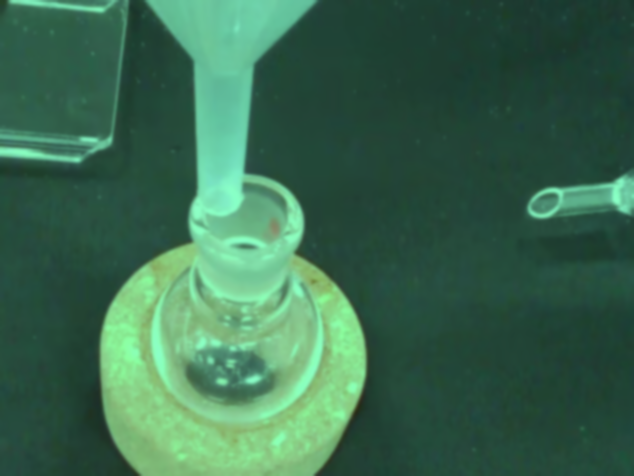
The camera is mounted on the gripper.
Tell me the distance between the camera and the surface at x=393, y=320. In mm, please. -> 288
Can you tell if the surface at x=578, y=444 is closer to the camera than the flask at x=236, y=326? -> Nope.
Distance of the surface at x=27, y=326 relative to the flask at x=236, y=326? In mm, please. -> 89
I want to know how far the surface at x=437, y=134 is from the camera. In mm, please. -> 353
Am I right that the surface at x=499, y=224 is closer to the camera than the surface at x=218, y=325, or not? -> Nope.
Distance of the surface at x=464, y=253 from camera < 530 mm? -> Yep.
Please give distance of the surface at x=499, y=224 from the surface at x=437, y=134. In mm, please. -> 52
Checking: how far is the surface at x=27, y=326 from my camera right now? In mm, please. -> 260
